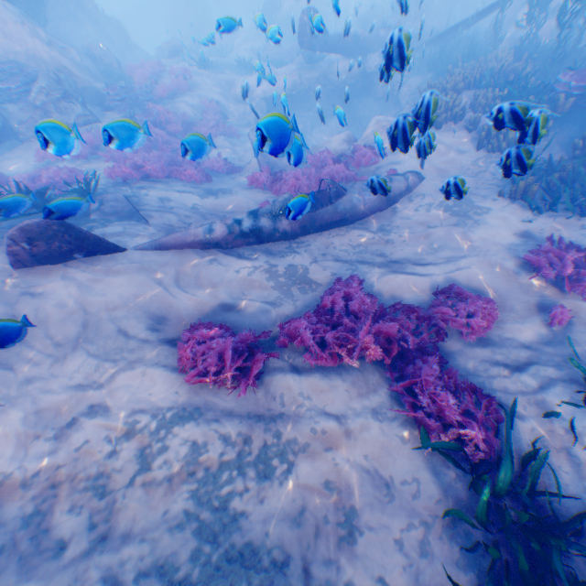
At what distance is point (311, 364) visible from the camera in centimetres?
497

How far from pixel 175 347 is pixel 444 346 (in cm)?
487

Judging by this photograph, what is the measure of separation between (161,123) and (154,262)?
37.6ft

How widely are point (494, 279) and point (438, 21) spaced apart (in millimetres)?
24541

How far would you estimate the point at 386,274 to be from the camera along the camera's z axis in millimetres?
6844

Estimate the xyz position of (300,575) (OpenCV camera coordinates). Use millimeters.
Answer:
(93, 3363, 3488)

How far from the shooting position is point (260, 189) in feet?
33.4

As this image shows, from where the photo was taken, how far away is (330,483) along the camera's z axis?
4.09 meters

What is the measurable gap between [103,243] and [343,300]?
5036mm

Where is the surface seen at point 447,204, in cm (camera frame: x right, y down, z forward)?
(436, -249, 827)

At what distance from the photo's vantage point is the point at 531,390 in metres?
4.71

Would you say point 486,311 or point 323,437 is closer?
point 323,437

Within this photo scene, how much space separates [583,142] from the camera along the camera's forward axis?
8062 mm

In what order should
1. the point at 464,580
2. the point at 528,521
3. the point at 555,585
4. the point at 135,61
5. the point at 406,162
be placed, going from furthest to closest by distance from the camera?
1. the point at 135,61
2. the point at 406,162
3. the point at 528,521
4. the point at 464,580
5. the point at 555,585

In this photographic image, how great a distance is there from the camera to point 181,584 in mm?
3367

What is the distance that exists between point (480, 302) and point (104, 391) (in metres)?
6.70

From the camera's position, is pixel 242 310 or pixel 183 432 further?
pixel 242 310

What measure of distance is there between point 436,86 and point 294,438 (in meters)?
14.5

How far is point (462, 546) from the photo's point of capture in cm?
360

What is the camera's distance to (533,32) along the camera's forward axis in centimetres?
1337

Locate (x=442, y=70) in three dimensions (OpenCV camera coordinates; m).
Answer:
(7.48, -11.10, 14.65)

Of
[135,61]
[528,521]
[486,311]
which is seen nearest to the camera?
[528,521]

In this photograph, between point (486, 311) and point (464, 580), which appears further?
point (486, 311)
